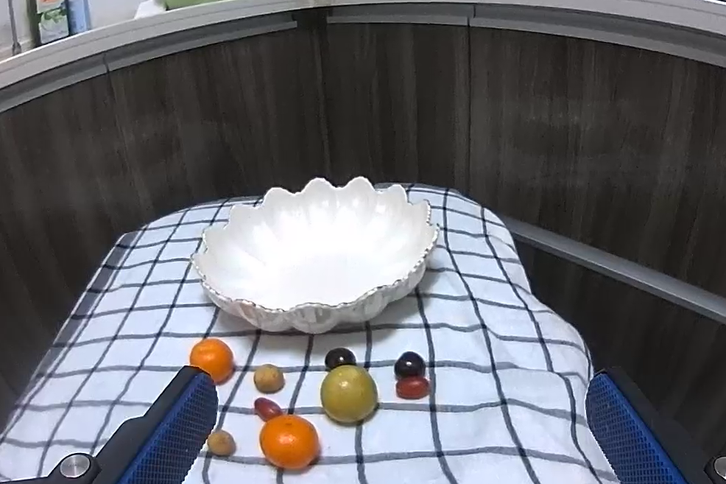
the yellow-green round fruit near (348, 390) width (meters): 0.05
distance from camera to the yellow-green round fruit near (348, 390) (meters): 0.34
